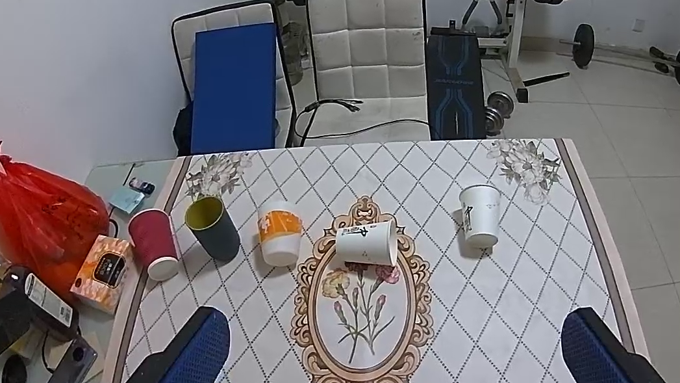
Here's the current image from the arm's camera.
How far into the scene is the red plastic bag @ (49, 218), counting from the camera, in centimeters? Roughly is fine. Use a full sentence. The red plastic bag @ (49, 218) is at a depth of 55 cm.
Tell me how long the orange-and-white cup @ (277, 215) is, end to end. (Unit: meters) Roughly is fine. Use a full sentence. The estimate for the length of the orange-and-white cup @ (277, 215) is 0.11 m.
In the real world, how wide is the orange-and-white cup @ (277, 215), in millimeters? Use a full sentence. A gripper closing on the orange-and-white cup @ (277, 215) needs an opening of about 70 mm.
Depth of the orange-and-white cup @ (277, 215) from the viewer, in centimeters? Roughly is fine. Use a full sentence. The orange-and-white cup @ (277, 215) lies at roughly 63 cm from the camera.
